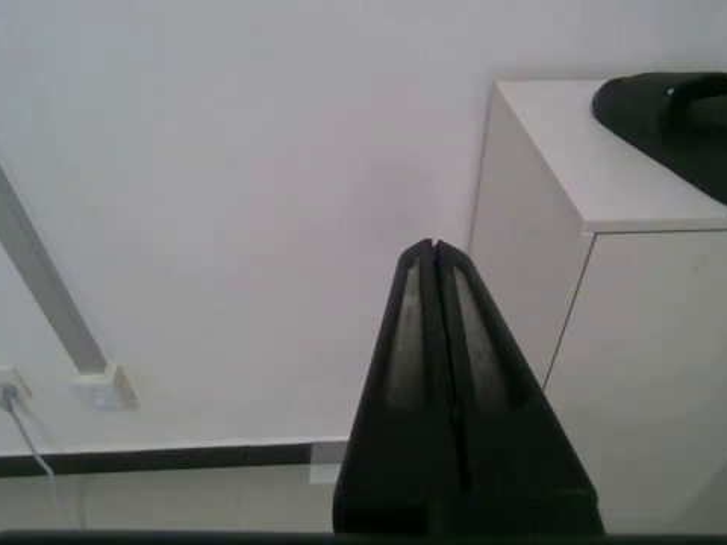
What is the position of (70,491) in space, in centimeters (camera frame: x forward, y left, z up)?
(95.5, 55.0, -41.2)

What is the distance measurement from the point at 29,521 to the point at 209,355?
1.551 feet

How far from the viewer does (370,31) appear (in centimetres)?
49.1

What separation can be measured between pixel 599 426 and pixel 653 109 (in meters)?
0.276

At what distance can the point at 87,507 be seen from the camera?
93.3 cm

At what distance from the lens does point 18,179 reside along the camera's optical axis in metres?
0.581

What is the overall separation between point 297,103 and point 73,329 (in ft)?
1.522

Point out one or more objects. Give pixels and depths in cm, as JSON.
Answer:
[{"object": "wall", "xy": [214, 167], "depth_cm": 57.6}]

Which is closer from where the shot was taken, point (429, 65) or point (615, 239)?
point (615, 239)

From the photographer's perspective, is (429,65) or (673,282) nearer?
(673,282)

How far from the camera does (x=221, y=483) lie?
37.51 inches

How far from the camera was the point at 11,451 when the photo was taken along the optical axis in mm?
940

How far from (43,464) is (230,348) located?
1.490 ft

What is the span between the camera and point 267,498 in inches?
36.65

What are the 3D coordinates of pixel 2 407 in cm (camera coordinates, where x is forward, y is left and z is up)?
(82.9, 58.3, -22.0)

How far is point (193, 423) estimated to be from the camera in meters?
0.891

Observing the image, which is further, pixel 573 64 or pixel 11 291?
pixel 11 291

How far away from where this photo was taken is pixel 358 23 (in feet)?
1.594
